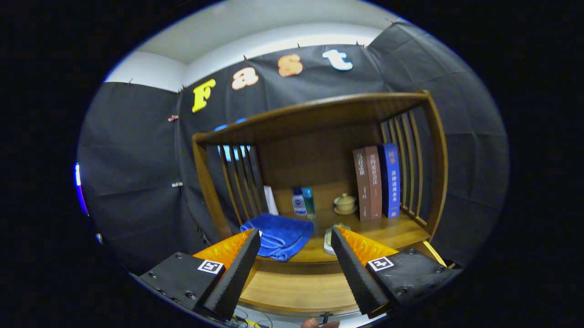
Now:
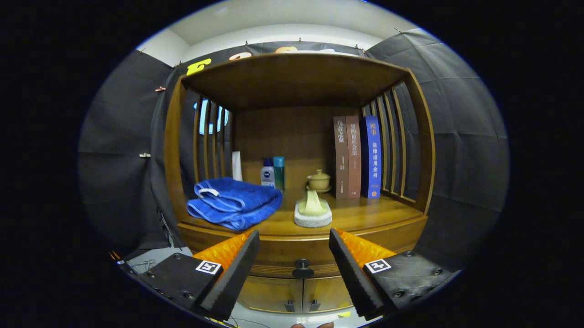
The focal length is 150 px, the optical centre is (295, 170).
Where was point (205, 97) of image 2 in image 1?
[225, 144]
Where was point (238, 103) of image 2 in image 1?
[258, 139]
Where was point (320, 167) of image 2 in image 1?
[345, 189]
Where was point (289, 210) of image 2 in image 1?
[320, 237]
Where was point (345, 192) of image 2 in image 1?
[367, 216]
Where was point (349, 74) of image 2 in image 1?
[362, 108]
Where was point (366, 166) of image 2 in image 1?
[386, 191]
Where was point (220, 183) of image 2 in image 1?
[260, 220]
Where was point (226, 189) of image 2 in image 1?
[267, 227]
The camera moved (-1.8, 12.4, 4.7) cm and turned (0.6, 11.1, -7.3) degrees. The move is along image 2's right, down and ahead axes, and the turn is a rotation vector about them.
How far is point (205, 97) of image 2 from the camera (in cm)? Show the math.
Match in image 1: (225, 144)
Lens distortion: too large to triangulate
Estimated depth ≈ 33.0 cm
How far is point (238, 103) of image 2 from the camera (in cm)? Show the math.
Match in image 1: (258, 139)
Lens distortion: too large to triangulate
Estimated depth ≈ 44.5 cm
